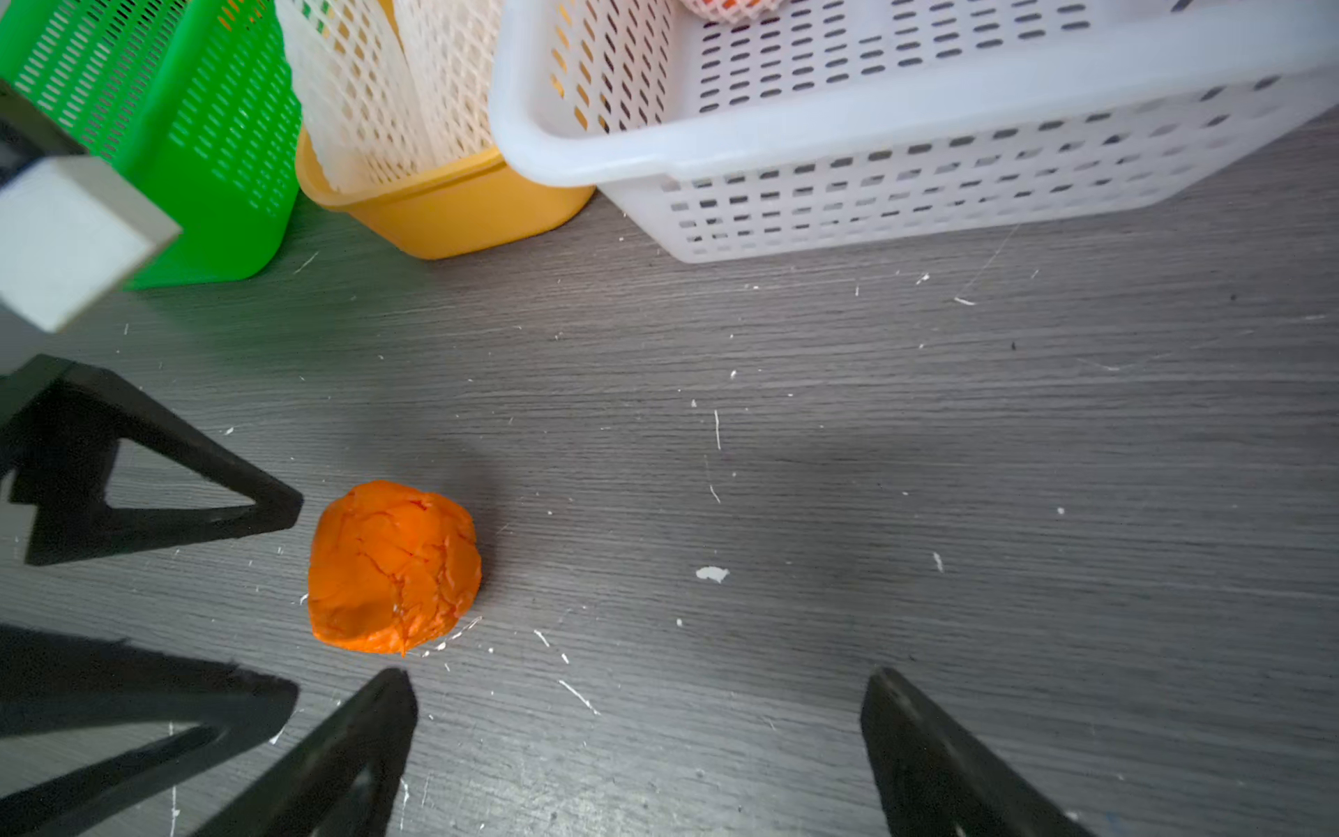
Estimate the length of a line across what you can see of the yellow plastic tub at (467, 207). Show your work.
Physical size ≈ 13.4 cm
Opposite edges: (301, 188), (574, 214)
Size in pixels = √((574 − 301)² + (214 − 188)²) = 274 px
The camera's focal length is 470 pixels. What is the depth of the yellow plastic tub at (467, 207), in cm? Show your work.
Distance from the camera = focal length × physical size / size in pixels = 470 × 13.4 / 274 = 23.0 cm
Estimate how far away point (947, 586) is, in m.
0.162
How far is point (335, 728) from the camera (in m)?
0.075
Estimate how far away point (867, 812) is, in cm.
15.3
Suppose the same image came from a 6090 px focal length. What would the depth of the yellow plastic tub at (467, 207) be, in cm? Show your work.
Distance from the camera = focal length × physical size / size in pixels = 6090 × 13.4 / 274 = 297.8 cm
